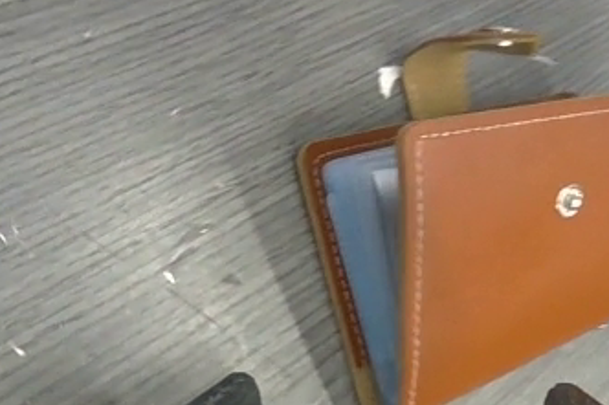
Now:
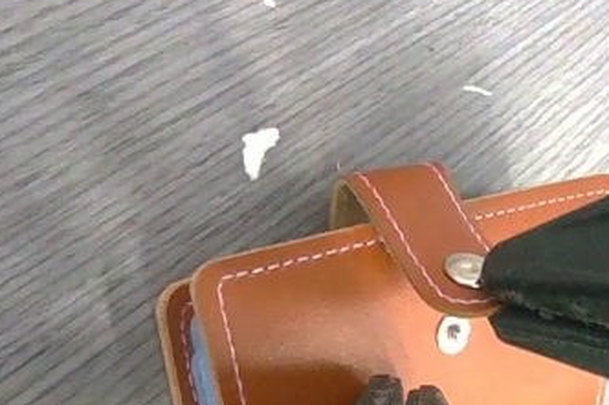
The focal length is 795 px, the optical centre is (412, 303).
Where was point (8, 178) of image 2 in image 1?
[238, 73]
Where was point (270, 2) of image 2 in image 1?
out of view
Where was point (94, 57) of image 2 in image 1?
[288, 6]
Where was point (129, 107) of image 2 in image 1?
[308, 39]
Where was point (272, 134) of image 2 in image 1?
[398, 70]
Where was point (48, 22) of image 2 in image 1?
out of view
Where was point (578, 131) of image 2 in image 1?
out of view
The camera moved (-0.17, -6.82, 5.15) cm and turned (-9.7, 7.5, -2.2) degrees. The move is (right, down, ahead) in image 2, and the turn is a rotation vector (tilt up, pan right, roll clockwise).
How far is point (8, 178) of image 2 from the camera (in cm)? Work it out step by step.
Same point in image 1: (238, 73)
Lens distortion: small
With the camera's turn undone = (238, 73) rotated by (9.7, -7.5, 2.2) degrees = (121, -104)
Disparity in y = -104 - 178 = -282 px
Pixels from centre = -104 - 303 = -407 px
Depth = (focal length · move down - pixels from centre · move ahead) / disparity = (795 · (-6.82) - (-407) · 5.15) / (-282) = (-5421.9 - (-2096.05)) / (-282) = -3325.85 / (-282) = 11.8 cm
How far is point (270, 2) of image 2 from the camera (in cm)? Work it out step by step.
Same point in image 1: out of view, so can't triangulate
Estimated depth ≈ 14.6 cm
